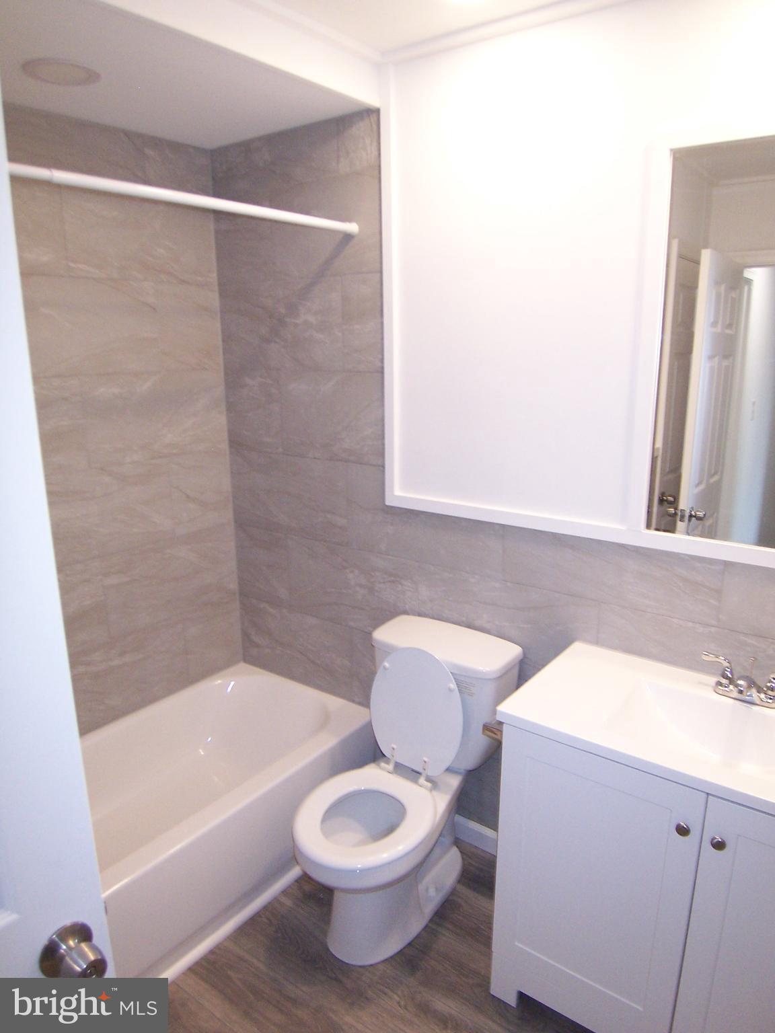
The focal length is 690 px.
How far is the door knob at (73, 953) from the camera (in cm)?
85.5
